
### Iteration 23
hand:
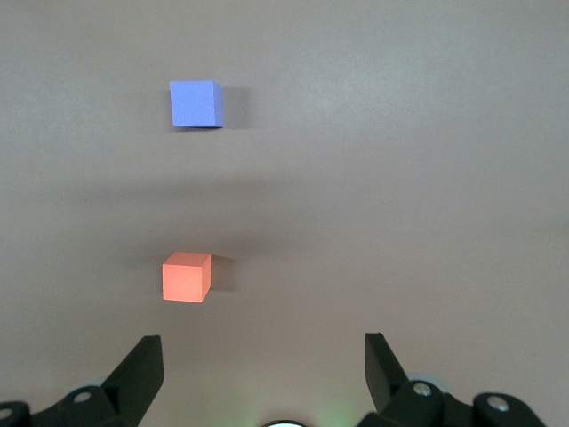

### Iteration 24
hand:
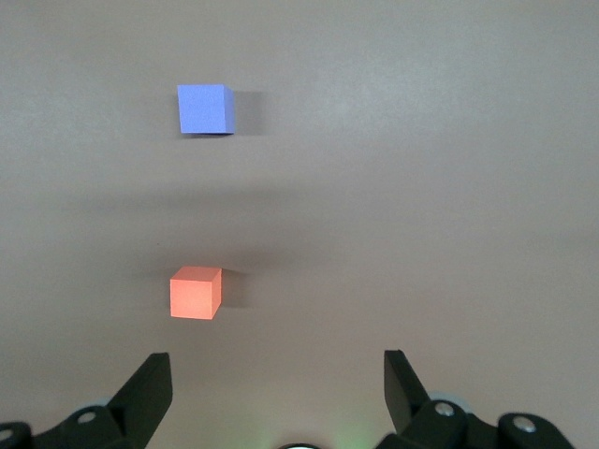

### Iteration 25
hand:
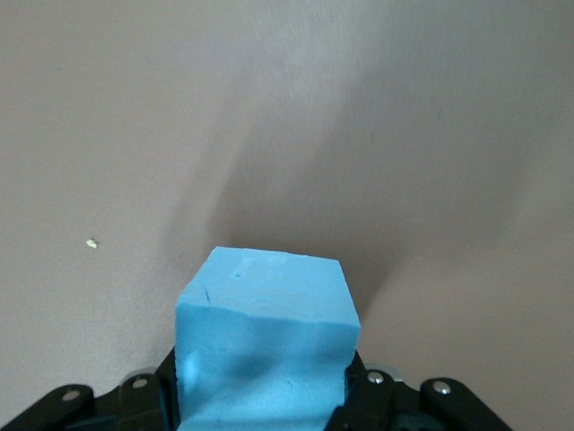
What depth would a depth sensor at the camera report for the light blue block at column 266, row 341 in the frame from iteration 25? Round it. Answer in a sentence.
The range from the camera to the light blue block at column 266, row 341 in the frame from iteration 25 is 4 inches.

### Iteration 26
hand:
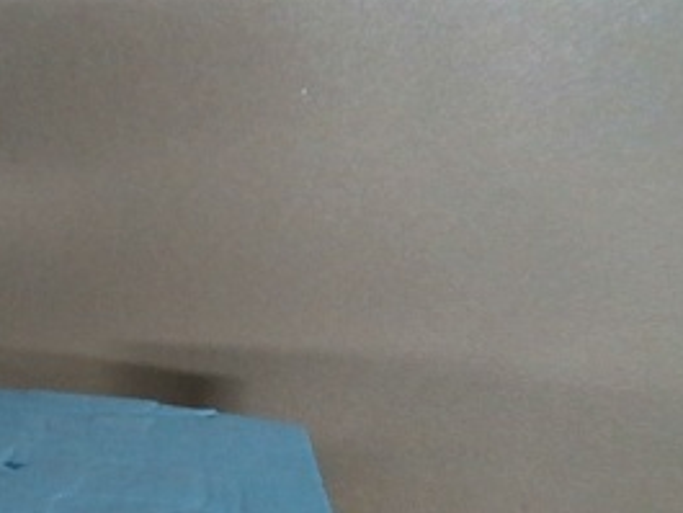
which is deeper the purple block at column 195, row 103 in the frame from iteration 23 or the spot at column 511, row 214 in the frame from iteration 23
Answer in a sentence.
Of the purple block at column 195, row 103 in the frame from iteration 23 and the spot at column 511, row 214 in the frame from iteration 23, the one sitting further away is the spot at column 511, row 214 in the frame from iteration 23.
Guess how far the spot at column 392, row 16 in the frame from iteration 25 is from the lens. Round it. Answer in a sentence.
Looking through the camera, the spot at column 392, row 16 in the frame from iteration 25 is about 7 inches away.
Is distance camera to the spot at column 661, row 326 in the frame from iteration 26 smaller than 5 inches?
no
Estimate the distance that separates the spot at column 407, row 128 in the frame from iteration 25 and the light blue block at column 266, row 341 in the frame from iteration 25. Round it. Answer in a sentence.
The distance of the spot at column 407, row 128 in the frame from iteration 25 from the light blue block at column 266, row 341 in the frame from iteration 25 is about 5 inches.
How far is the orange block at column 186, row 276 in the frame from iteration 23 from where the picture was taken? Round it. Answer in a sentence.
Measured from the camera, the orange block at column 186, row 276 in the frame from iteration 23 is 21 inches away.
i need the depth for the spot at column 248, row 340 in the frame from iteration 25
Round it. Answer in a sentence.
The range from the camera to the spot at column 248, row 340 in the frame from iteration 25 is 4 inches.
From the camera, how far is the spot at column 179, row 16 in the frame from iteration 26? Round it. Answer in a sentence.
The z-distance from the camera to the spot at column 179, row 16 in the frame from iteration 26 is 7 inches.
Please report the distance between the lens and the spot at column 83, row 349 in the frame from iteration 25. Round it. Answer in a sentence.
The photo places the spot at column 83, row 349 in the frame from iteration 25 at a depth of 8 inches.
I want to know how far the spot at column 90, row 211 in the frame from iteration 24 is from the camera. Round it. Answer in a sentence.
The spot at column 90, row 211 in the frame from iteration 24 appears at a camera distance of 22 inches.
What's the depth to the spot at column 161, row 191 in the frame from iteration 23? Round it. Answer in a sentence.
Looking through the camera, the spot at column 161, row 191 in the frame from iteration 23 is about 22 inches away.
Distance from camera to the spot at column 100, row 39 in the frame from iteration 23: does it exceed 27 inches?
no
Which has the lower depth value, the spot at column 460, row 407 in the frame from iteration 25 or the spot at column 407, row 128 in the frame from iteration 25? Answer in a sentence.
Out of the spot at column 460, row 407 in the frame from iteration 25 and the spot at column 407, row 128 in the frame from iteration 25, closest to the camera is the spot at column 460, row 407 in the frame from iteration 25.
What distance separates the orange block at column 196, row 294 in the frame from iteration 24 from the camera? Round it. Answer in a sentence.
The photo places the orange block at column 196, row 294 in the frame from iteration 24 at a depth of 21 inches.
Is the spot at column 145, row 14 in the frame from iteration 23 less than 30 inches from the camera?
yes
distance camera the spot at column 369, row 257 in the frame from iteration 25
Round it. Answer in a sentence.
The spot at column 369, row 257 in the frame from iteration 25 appears at a camera distance of 7 inches.
